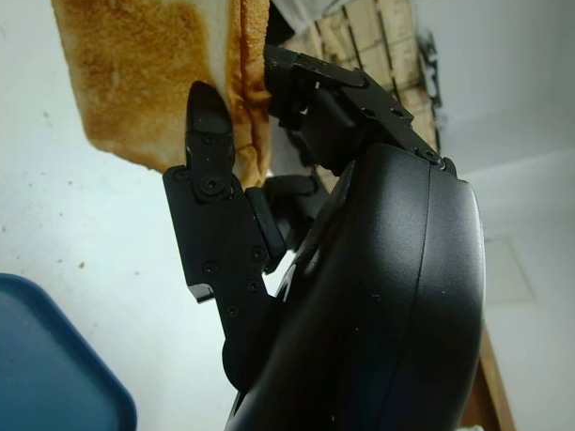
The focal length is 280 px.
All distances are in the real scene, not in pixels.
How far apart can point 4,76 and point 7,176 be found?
3.07 inches

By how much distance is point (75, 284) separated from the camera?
0.722 ft

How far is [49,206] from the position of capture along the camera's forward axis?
0.214 m

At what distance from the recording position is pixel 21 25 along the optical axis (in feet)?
0.709

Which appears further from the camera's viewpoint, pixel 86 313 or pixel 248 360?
pixel 86 313

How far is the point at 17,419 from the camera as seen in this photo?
16.7cm

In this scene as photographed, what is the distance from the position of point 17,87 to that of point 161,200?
154mm

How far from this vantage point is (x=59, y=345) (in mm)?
198

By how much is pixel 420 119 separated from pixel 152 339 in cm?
423.4

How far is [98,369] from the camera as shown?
215 millimetres

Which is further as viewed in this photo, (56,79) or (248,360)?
(56,79)

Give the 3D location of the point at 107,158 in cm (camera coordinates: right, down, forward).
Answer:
(-17.3, -5.5, 26.9)

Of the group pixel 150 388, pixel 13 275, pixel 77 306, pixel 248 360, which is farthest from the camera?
pixel 150 388

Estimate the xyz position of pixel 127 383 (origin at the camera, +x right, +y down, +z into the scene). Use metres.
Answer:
(-0.138, 0.145, 0.243)

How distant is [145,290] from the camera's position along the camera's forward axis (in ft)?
0.911

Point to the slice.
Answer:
(161, 65)

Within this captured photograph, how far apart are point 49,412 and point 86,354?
0.039 metres

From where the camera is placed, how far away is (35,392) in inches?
7.05
